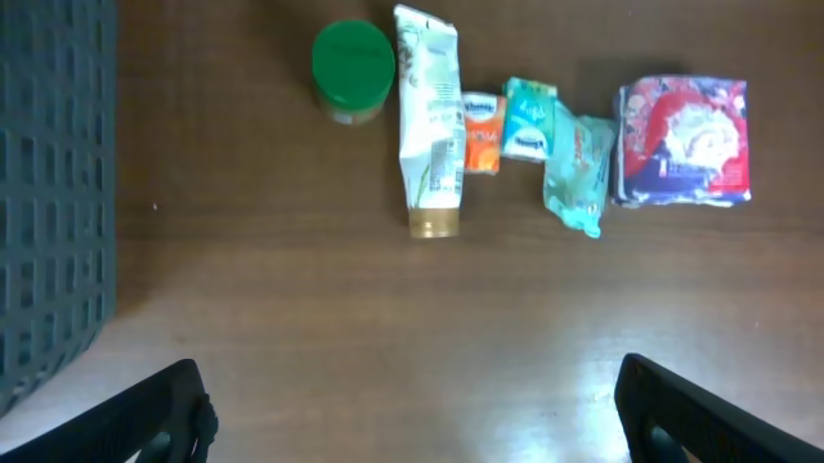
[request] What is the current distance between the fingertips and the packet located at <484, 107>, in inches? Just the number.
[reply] 14.0
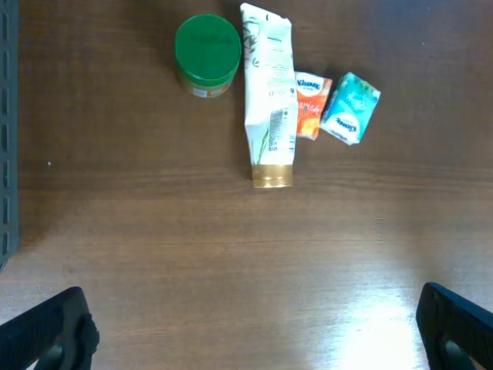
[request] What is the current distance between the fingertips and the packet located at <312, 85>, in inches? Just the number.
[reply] 14.0
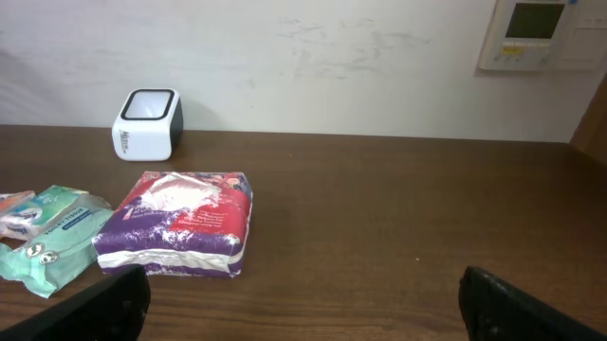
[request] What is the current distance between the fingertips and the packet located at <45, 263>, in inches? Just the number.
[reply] 11.2
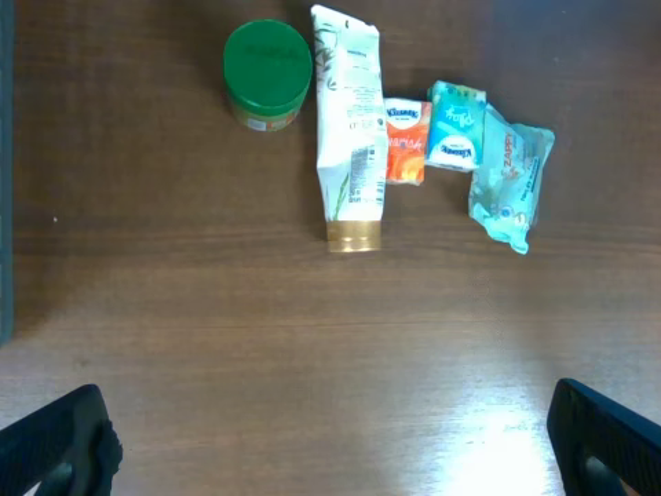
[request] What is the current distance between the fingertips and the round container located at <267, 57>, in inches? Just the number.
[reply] 11.6
